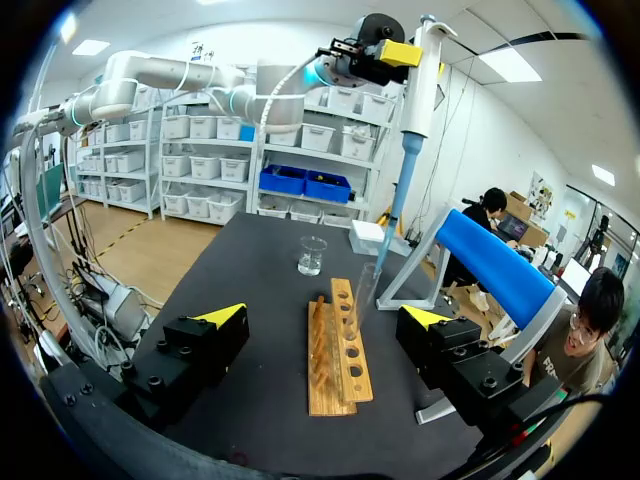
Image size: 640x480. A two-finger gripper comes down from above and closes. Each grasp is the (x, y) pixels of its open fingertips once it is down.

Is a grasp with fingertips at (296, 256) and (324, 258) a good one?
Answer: Yes

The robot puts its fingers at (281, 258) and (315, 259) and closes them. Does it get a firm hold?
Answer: No

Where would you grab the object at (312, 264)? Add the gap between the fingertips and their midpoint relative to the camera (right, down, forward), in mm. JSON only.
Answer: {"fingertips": [[294, 250], [328, 256]], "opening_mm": 86, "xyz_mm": [-32, 48, 528]}

